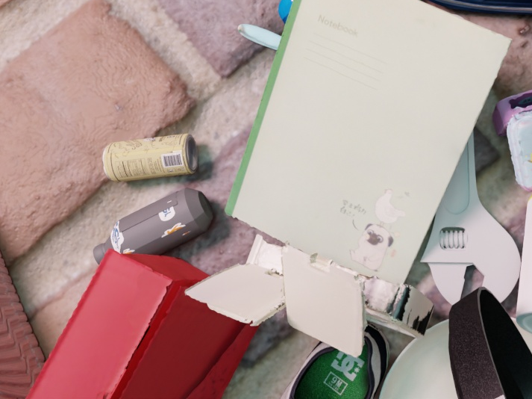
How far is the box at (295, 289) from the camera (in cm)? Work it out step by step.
Opposite edges: (224, 270), (421, 336)
Physical span ≈ 15.7 cm
Apparent span = √((421 − 224)² + (336 − 270)²) = 208 px
Focal length ≈ 680 px
Distance = focal length × physical span ÷ apparent span = 680 × 15.7 ÷ 208 = 51.3 cm
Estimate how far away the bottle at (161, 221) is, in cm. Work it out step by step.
Opposite edges: (94, 259), (209, 203)
Physical span ≈ 11.7 cm
Apparent span = √((209 − 94)² + (259 − 203)²) = 128 px
Distance = focal length × physical span ÷ apparent span = 680 × 11.7 ÷ 128 = 62.2 cm
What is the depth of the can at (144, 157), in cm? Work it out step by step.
Opposite edges: (102, 163), (197, 152)
Physical span ≈ 9.0 cm
Apparent span = √((197 − 102)² + (163 − 152)²) = 96 px
Distance = focal length × physical span ÷ apparent span = 680 × 9.0 ÷ 96 = 63.8 cm
